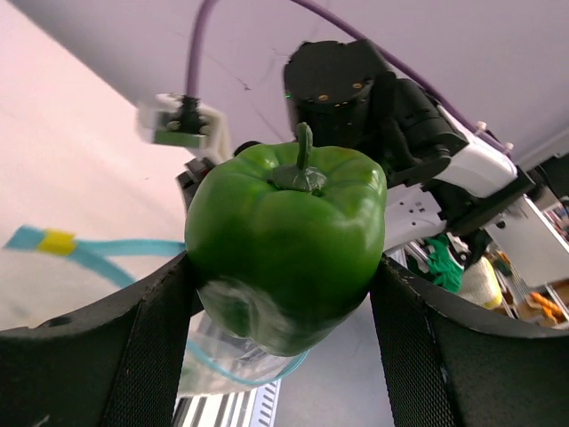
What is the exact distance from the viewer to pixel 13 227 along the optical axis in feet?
1.274

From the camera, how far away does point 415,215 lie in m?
0.483

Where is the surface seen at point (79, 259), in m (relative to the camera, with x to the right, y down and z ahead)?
(-0.253, 0.052, 0.419)

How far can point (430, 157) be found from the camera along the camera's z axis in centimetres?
28.2

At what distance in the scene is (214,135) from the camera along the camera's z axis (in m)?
0.234

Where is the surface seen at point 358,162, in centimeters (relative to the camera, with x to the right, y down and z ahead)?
(2.6, -2.0, 12.9)

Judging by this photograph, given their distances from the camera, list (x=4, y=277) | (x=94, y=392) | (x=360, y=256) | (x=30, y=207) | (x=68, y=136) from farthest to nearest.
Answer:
1. (x=68, y=136)
2. (x=30, y=207)
3. (x=4, y=277)
4. (x=360, y=256)
5. (x=94, y=392)

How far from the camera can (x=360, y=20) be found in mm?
606

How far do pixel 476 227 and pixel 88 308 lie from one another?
0.497m

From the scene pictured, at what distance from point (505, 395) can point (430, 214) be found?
450 mm

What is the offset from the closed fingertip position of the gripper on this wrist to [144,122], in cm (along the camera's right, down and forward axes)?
(-8.9, -7.7, 6.9)

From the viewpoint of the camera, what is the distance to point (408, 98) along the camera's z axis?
0.935ft

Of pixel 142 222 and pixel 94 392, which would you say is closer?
pixel 94 392

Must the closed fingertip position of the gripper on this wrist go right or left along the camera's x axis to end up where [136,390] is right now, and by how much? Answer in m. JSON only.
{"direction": "left", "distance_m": 0.036}

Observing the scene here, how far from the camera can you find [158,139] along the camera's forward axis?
22.3 cm

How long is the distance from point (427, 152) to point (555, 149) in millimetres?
605

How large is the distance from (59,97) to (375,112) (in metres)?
0.534

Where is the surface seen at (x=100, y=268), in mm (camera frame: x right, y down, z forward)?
(-234, 65, 431)

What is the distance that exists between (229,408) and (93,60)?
670mm

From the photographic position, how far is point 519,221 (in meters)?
0.922

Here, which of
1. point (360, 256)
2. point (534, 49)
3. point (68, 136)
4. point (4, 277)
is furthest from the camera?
point (534, 49)

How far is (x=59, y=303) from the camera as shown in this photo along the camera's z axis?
1.233 ft

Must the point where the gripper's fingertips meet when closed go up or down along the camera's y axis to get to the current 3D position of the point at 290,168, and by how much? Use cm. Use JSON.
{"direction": "up", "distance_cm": 3.5}

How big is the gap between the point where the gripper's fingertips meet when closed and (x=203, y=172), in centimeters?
13.2

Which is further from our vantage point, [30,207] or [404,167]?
[30,207]

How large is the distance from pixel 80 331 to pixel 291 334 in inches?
2.83

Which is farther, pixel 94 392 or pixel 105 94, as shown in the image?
pixel 105 94
